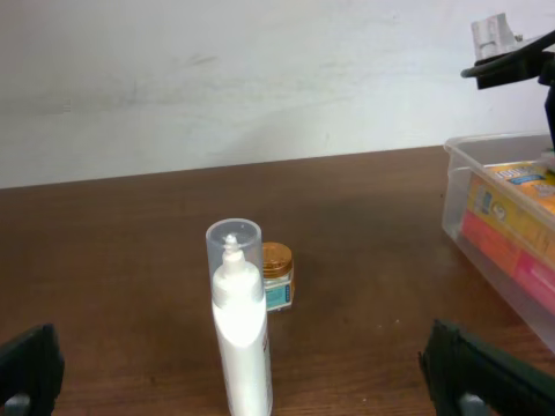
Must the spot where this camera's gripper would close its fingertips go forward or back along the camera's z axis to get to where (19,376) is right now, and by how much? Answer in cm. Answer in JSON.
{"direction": "back", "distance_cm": 2.2}

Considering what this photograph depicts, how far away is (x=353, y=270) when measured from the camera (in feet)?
1.253

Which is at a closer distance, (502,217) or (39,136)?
(502,217)

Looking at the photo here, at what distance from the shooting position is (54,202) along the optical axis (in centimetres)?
54.3

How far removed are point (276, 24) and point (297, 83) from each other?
3.52 inches

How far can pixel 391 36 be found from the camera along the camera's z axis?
564mm

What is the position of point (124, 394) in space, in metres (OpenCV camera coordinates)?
(-0.114, 0.139, 0.268)

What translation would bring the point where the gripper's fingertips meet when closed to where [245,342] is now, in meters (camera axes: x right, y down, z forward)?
(-0.008, 0.037, 0.101)

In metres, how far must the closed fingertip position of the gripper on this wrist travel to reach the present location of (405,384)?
0.223

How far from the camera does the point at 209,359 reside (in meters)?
0.294

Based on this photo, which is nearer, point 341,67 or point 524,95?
point 341,67

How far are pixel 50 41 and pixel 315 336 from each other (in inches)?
20.88

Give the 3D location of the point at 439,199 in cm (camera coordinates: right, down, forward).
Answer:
(20.7, -1.1, 50.0)

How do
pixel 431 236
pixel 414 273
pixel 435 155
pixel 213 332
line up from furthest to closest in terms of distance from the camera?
pixel 435 155 → pixel 431 236 → pixel 414 273 → pixel 213 332

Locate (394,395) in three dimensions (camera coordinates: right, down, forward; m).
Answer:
(0.080, 0.130, 0.265)

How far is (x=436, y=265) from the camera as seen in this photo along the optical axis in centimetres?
38.5

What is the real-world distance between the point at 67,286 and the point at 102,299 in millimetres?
53

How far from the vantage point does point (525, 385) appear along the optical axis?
2.62 inches

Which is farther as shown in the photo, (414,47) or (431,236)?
(414,47)

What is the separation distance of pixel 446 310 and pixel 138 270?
0.302m

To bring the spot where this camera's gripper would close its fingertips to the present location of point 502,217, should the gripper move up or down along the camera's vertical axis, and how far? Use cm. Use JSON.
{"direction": "up", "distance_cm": 2.6}

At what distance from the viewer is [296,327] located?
320 mm

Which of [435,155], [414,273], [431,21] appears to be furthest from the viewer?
[435,155]

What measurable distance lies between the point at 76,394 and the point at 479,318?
325 millimetres

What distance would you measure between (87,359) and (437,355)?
295 millimetres

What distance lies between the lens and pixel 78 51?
1.695ft

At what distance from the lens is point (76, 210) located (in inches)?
20.38
